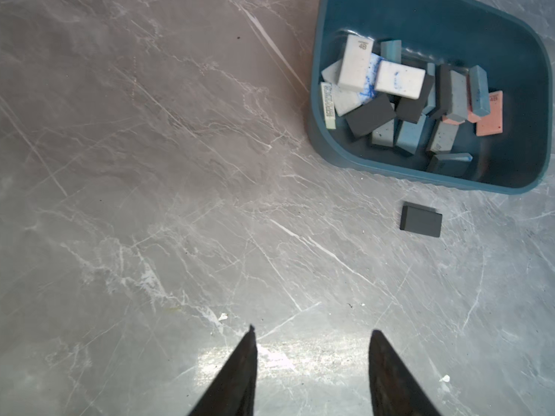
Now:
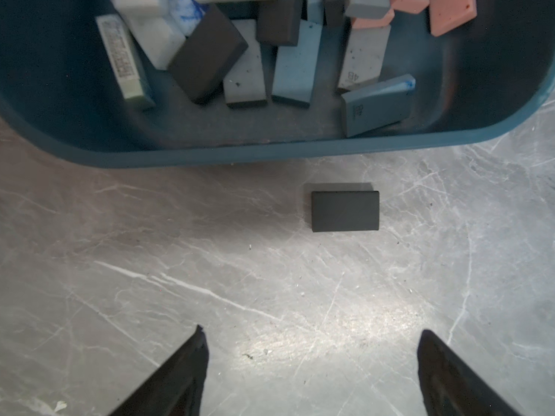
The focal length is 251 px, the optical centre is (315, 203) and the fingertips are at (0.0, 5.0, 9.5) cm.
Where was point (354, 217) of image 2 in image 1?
[427, 226]
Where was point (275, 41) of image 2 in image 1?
[403, 118]
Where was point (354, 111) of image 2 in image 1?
[440, 165]
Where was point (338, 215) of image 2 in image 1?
[418, 222]
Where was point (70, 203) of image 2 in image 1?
[265, 179]
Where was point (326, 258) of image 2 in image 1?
[404, 249]
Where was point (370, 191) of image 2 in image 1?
[437, 213]
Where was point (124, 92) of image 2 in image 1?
[326, 125]
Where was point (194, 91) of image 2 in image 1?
[360, 132]
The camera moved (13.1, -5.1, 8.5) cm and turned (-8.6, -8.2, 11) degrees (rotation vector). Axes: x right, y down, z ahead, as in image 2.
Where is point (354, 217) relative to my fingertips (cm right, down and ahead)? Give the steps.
Match in image 1: (427, 226)
Lens distortion: small
Without the rotation = (427, 226) rotated by (8.6, 8.2, -11) degrees = (473, 161)
Shift in x = 473 − 354 = 119 px
Pixels from centre = 473 − 315 = 158 px
Depth = (focal length × move right − pixels from centre × move ahead) / shift = (251 × 13.1 − 158 × 8.5) / 119 = (3288.1 − 1343) / 119 = 1945.1 / 119 = 16.3 cm
Right of the camera = (x − centre x) × depth / focal length = (354 − 315) × 16.3 / 251 = 2.5 cm
Down from the camera = (y − centre y) × depth / focal length = (217 − 203) × 16.3 / 251 = 0.9 cm
From the fingertips = (right, down, depth) − fingertips = (2.5, 0.9, 16.3) − (0.0, 5.0, 9.5) = (2.5, -4.1, 6.8) cm
Is that point where the fingertips would close? no
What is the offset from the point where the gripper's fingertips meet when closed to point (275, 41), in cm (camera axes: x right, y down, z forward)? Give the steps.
Match in image 1: (403, 118)
Lens distortion: small
Without the rotation = (403, 118) rotated by (8.6, 8.2, -11) degrees = (429, 45)
Shift in x = 429 − 275 = 154 px
Pixels from centre = 429 − 315 = 114 px
Depth = (focal length × move right − pixels from centre × move ahead) / shift = (251 × 13.1 − 114 × 8.5) / 154 = (3288.1 − 969) / 154 = 2319.1 / 154 = 15.1 cm
Right of the camera ≈ -2.4 cm
Down from the camera ≈ -9.1 cm
From the fingertips = (right, down, depth) − fingertips = (-2.4, -9.1, 15.1) − (0.0, 5.0, 9.5) = (-2.4, -14.1, 5.6) cm
Is that point where the fingertips would close? no
